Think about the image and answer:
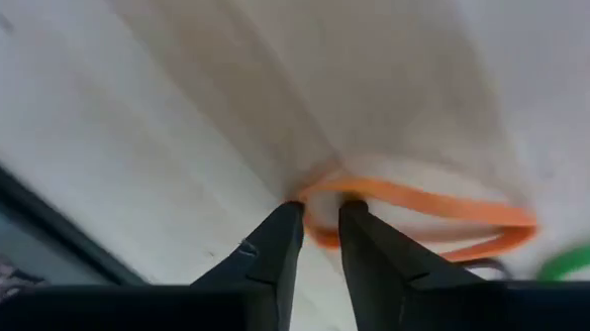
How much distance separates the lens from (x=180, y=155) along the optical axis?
0.10 metres

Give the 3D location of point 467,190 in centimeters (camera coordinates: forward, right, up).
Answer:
(10.0, 5.2, -0.7)

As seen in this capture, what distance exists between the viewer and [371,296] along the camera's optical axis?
7.8 cm

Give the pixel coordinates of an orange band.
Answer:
(425, 219)

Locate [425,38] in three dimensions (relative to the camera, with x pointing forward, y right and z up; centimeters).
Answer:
(7.9, 3.1, 3.1)

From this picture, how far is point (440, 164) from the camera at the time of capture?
0.10 meters

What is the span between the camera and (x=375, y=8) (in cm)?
7.7

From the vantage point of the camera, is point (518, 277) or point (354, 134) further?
point (518, 277)

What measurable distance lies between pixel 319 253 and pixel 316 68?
0.07 m

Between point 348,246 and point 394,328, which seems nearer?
point 394,328

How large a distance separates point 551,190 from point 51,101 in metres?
0.15

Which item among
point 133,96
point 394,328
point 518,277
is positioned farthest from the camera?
point 518,277

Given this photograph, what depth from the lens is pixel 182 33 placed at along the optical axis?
0.266 ft

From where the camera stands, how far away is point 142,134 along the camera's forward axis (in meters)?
0.10

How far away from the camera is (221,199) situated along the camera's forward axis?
0.350 ft

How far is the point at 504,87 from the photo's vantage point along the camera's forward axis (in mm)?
83

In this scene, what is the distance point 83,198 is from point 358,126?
0.305 feet
